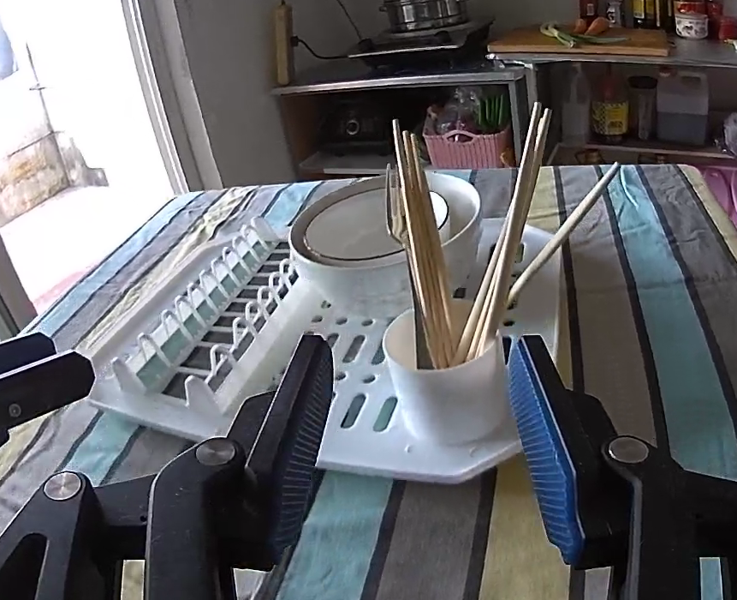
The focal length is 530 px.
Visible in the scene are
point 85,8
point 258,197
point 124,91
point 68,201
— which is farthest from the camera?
point 68,201

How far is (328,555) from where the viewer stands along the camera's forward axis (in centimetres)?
26.9

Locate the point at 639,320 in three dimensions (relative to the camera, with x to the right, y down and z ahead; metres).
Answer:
(0.205, 0.021, 0.364)

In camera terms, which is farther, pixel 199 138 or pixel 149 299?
pixel 199 138

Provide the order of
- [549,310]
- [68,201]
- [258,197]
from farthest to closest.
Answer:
[68,201] > [258,197] > [549,310]

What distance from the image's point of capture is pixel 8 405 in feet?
0.483

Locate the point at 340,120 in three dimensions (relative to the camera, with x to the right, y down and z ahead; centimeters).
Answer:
(-9.2, -54.6, 155.1)

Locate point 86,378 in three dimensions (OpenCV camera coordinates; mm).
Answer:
(-108, 33, 180)

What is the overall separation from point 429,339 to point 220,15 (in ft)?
4.093

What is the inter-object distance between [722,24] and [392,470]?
1.462m

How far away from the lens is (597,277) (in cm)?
41.7

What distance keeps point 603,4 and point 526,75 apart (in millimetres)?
491

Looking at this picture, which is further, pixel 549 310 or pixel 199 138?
pixel 199 138

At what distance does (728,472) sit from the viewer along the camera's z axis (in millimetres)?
241

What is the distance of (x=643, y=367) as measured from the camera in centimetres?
32.7

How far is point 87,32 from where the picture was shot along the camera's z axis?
91.16 inches

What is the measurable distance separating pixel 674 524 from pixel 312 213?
412mm

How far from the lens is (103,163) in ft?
9.358

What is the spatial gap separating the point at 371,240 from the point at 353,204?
3.7 cm

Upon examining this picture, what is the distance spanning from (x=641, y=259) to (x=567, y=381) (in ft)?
0.537

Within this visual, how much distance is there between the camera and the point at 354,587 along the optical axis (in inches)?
9.84

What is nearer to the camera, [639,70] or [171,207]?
[171,207]

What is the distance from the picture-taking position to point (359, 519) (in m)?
0.285
